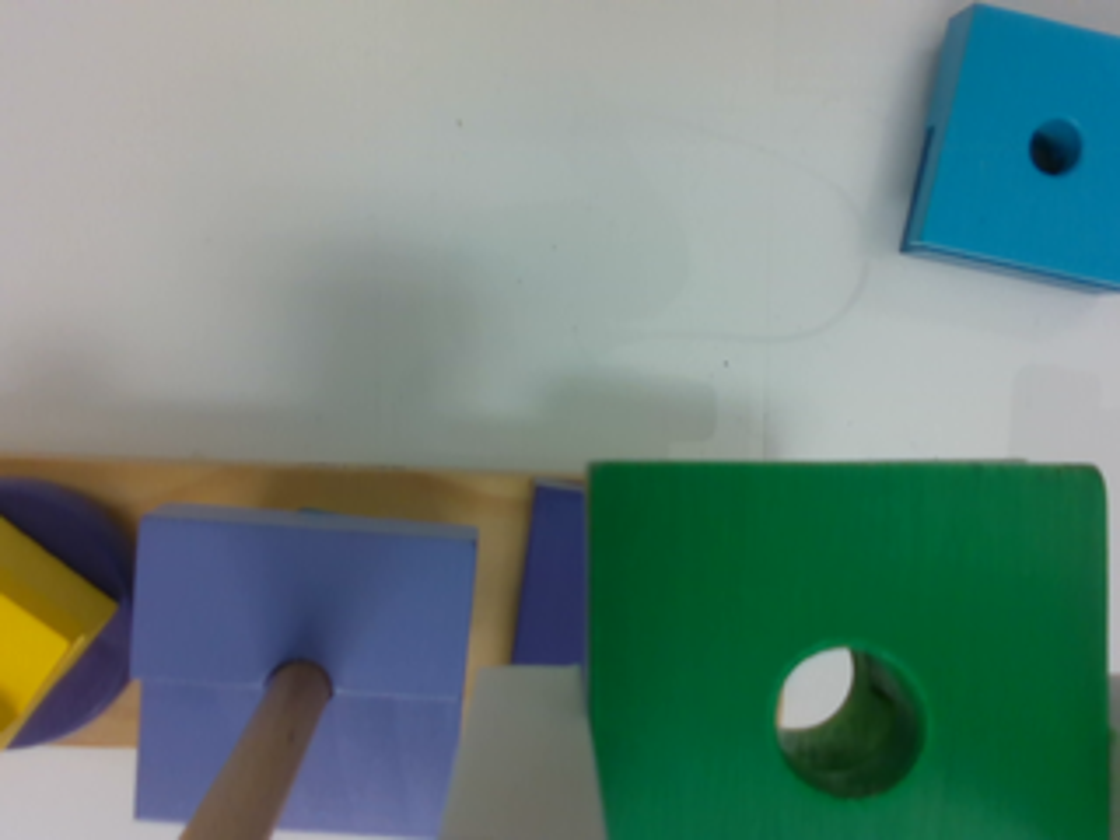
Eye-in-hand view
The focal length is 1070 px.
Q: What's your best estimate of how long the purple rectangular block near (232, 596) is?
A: Best guess, 7.6 cm.
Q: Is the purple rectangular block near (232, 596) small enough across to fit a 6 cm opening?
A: yes
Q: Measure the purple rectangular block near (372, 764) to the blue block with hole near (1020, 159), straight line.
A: Around 24.8 cm.
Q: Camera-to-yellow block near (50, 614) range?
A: 27.7 cm or so.
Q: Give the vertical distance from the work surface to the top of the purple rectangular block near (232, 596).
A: Its top is 8.7 cm up.
